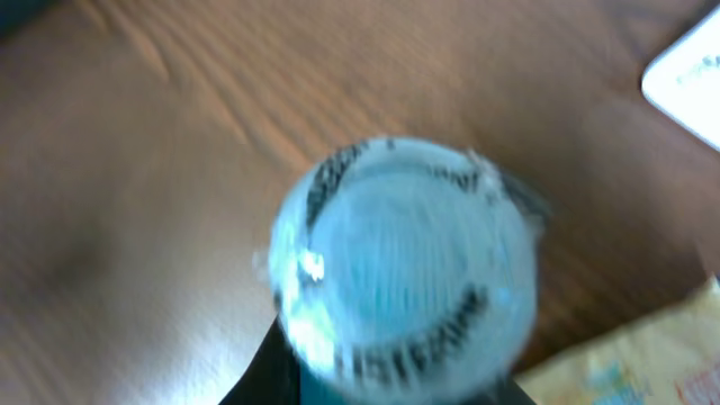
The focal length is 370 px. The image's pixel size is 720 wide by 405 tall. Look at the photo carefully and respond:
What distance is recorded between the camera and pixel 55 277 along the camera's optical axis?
20.7cm

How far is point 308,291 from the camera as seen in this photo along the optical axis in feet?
0.202

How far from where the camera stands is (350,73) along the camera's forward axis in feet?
0.804

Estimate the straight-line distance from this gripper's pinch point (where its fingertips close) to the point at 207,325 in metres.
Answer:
0.142

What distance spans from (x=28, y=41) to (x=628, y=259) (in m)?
0.412

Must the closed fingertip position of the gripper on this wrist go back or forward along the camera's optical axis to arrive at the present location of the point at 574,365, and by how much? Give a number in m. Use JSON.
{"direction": "forward", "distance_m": 0.081}

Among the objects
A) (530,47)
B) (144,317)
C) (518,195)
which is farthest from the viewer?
(530,47)

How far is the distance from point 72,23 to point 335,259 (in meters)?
0.297

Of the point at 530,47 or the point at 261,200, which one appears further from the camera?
the point at 530,47

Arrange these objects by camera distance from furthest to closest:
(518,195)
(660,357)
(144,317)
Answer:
(518,195) → (144,317) → (660,357)

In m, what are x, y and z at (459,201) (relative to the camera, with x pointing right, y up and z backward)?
(0.019, 0.000, -0.066)

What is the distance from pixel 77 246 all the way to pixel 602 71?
357 millimetres

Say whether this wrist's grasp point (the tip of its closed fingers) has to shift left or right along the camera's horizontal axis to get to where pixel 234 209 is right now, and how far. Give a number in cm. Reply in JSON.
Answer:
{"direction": "left", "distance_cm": 7.3}

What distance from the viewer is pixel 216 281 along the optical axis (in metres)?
0.210

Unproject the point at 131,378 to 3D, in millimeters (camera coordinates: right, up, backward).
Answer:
(-122, -96, -196)

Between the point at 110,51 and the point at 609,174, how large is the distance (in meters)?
0.339

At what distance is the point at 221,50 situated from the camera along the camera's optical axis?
0.246 metres

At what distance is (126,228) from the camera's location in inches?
8.47

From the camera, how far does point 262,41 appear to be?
0.249 metres

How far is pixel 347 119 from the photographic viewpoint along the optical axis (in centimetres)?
23.7

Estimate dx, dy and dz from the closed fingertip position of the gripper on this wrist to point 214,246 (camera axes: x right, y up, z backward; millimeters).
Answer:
(-84, 8, -120)

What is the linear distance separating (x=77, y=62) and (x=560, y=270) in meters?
0.337

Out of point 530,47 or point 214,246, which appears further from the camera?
point 530,47

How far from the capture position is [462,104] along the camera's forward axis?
242 mm

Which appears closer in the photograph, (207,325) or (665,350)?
(665,350)

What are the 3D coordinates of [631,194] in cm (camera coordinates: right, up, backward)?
(17.6, 0.4, -23.1)

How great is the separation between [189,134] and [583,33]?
281 mm
